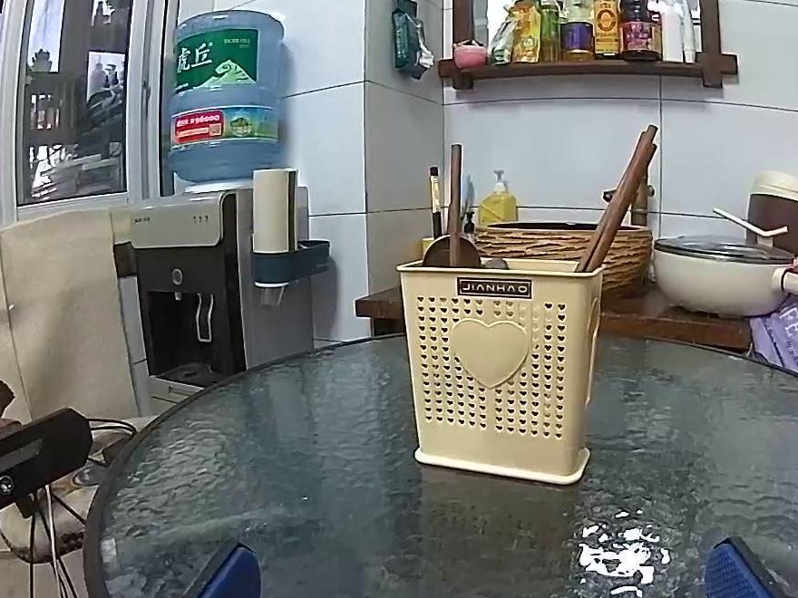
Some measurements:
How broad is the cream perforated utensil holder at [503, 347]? 0.134 m.
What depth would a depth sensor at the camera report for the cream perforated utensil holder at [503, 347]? 0.387 m.
